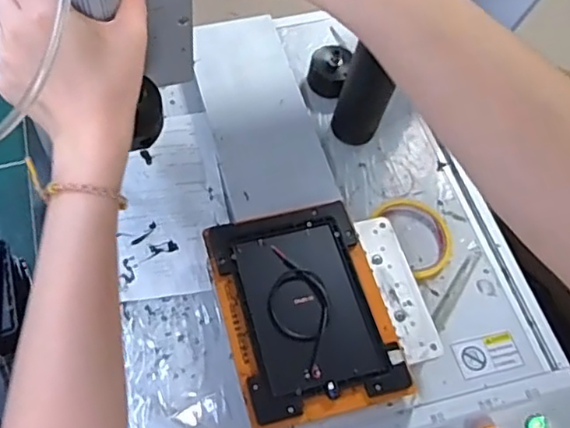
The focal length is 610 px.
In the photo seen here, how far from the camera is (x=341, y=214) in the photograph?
65.0 cm

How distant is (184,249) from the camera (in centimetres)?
66.8

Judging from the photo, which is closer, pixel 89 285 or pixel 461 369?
pixel 89 285

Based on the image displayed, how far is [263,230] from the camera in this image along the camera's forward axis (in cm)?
63.8

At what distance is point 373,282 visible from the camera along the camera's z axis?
24.83 inches

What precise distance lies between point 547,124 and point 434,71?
5.3 cm

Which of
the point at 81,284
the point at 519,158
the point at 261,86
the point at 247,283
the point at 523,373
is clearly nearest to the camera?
the point at 519,158

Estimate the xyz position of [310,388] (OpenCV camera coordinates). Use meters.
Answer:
(0.021, 0.156, 0.572)

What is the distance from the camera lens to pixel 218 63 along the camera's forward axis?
2.493 ft

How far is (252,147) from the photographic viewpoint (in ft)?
2.345

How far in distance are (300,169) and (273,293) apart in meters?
0.169

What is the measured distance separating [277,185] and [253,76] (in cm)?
16.0

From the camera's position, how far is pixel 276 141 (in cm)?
72.5

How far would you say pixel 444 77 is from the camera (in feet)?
0.893

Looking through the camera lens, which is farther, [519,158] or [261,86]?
[261,86]

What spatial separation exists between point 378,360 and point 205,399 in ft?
0.558

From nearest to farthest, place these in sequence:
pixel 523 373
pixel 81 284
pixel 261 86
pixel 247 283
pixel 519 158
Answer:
pixel 519 158
pixel 81 284
pixel 247 283
pixel 523 373
pixel 261 86

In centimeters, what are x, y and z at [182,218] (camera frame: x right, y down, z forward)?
(-11.7, 0.5, 68.6)

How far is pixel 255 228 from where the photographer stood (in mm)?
639

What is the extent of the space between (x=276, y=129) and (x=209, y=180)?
10.2 centimetres

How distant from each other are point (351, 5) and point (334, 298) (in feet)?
1.272

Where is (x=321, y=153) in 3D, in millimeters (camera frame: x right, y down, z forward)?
(41, -72, 725)

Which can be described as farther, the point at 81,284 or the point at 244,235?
the point at 244,235
